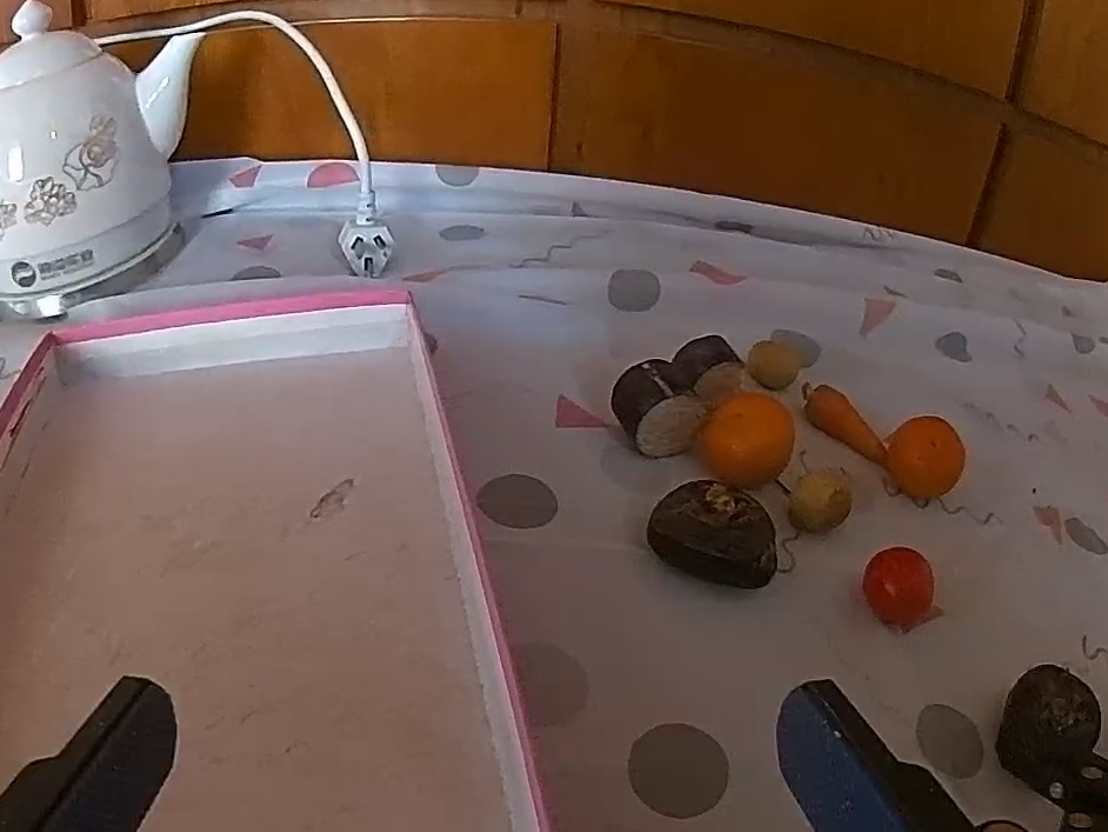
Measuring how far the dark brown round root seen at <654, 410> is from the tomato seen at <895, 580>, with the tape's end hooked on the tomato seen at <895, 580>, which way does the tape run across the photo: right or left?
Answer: Left
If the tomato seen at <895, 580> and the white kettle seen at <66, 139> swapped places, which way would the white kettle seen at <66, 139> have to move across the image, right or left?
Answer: Right
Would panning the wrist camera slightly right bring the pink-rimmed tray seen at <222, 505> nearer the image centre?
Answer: No
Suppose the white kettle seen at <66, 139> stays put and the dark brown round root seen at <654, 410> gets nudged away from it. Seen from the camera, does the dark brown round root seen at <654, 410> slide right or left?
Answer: Right
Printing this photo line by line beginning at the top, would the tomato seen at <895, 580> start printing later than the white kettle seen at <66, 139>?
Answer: Yes
